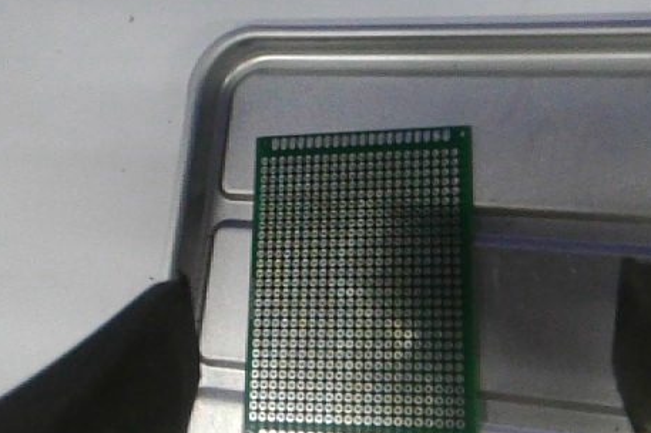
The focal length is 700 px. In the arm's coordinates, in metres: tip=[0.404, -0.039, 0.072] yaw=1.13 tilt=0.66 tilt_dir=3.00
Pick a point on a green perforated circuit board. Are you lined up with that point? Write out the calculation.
Green perforated circuit board: at (362, 362)
Going straight down, the gripper lands at: (464, 324)
Error right in the image ≈ -0.027 m
Error up in the image ≈ -0.009 m
Image right, in the arm's axes = (cos(yaw), sin(yaw)) = (cos(1.13), sin(1.13)) = (0.427, 0.904)
Image up, in the arm's axes = (-sin(yaw), cos(yaw)) = (-0.904, 0.427)
Move = error right · image right + error up · image up = -0.027 · (0.427, 0.904) + (-0.009) · (-0.904, 0.427) = (-0.003, -0.028) m
Goal = tip + move = (0.404, -0.039) + (-0.003, -0.028) = (0.401, -0.067) m
Length of the move = √((-0.003)² + (-0.028)²) = 0.028 m
Lined up (within 0.02 m)? 0.028 ≥ 0.02, so no
